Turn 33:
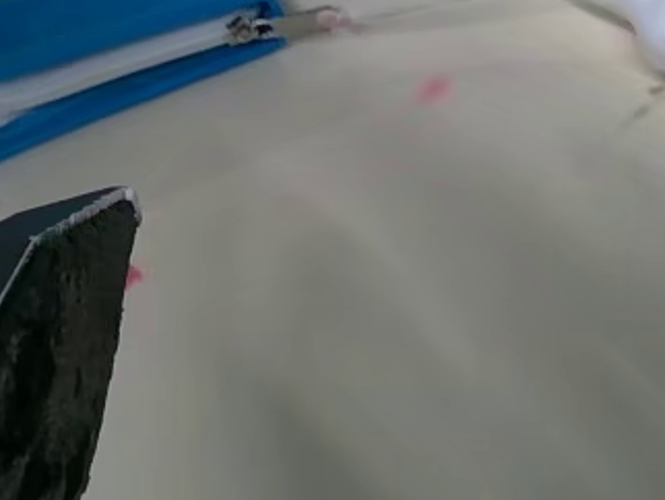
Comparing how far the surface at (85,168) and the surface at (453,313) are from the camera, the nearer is the surface at (453,313).
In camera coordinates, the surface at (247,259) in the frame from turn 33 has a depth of 6.8 inches.
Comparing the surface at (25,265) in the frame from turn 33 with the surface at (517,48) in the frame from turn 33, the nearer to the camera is the surface at (25,265) in the frame from turn 33.
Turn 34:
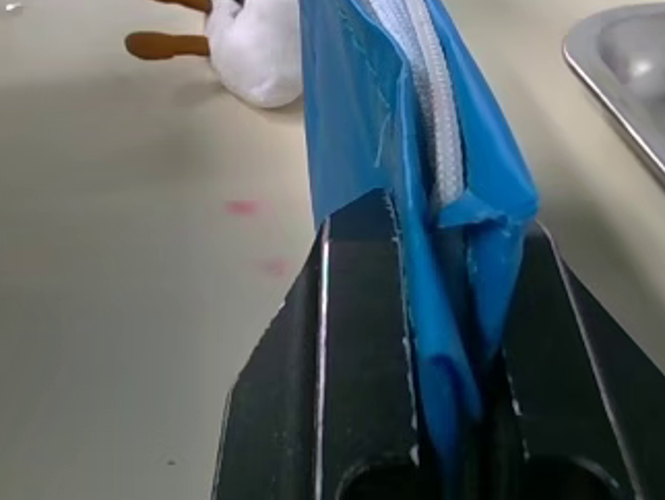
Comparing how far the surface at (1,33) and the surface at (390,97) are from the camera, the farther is the surface at (1,33).
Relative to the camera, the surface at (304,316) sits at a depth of 2.7 inches.
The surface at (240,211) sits 9.9 inches from the camera.
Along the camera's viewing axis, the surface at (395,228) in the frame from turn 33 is 6.8 inches out.
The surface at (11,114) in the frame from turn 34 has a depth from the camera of 11.9 inches.
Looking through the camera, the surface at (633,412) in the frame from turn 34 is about 2.5 inches away.
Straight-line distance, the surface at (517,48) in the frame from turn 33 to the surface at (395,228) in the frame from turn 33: 2.4 inches.
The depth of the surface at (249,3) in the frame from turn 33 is 7.4 inches.
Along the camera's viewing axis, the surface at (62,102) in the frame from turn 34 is 12.1 inches out.
